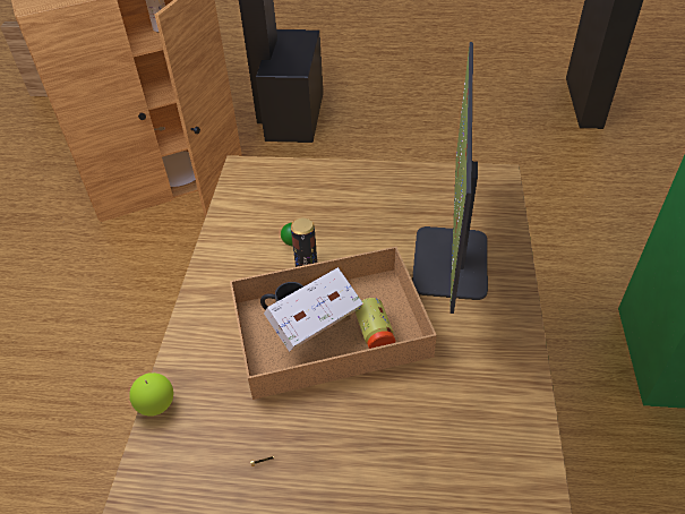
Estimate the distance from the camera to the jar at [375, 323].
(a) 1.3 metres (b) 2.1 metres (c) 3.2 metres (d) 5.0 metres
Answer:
(a)
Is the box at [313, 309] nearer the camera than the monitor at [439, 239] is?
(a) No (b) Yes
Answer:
(b)
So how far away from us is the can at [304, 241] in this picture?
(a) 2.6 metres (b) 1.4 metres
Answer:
(b)
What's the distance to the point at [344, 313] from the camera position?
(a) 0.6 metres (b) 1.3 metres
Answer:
(b)
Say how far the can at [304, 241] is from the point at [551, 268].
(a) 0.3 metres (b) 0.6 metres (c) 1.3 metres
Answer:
(c)
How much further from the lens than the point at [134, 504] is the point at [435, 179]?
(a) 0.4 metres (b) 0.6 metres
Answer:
(b)
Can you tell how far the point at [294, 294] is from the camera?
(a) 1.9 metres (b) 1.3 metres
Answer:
(b)
